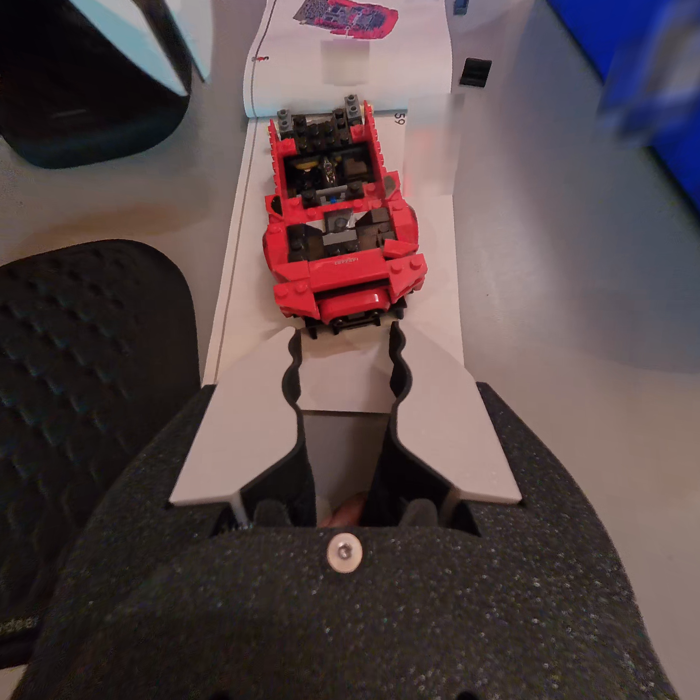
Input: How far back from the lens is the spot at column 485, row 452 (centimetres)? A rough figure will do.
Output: 7 cm
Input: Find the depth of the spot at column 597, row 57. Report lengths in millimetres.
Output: 178 mm
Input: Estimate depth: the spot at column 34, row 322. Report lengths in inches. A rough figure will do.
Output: 6 in
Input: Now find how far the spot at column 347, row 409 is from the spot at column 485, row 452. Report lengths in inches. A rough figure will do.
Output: 3 in
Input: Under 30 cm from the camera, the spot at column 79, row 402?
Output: yes
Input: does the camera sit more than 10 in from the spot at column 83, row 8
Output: no
